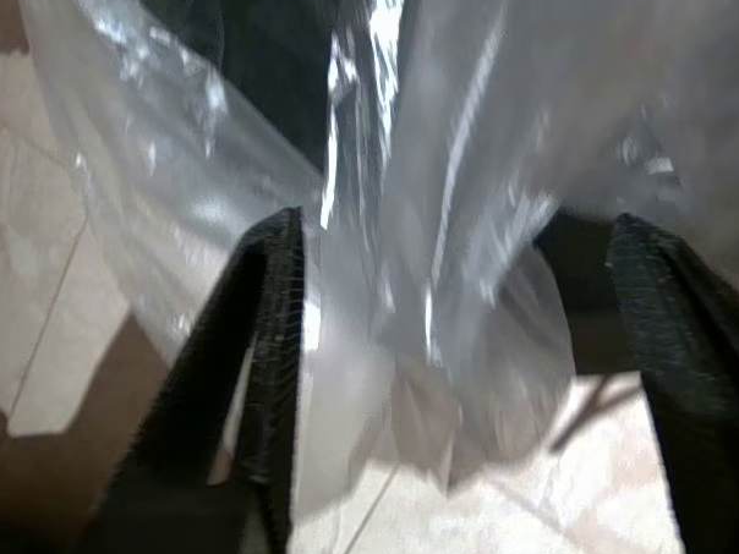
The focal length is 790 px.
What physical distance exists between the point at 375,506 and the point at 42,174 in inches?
14.35

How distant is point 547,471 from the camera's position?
18.71 inches

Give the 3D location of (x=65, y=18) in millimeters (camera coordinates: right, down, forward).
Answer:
(-79, -68, 209)

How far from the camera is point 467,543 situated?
1.647 feet

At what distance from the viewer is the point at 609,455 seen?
0.455 meters

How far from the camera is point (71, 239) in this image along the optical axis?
62.6cm

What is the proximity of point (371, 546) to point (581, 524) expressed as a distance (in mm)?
146

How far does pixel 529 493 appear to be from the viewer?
1.577 feet

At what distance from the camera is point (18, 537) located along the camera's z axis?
2.054 feet

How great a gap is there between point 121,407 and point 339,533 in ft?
0.659

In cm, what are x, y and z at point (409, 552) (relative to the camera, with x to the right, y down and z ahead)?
(2.6, 18.1, 52.2)

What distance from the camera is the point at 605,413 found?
454mm

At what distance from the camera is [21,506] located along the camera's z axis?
68.4 cm

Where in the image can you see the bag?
[450,131]
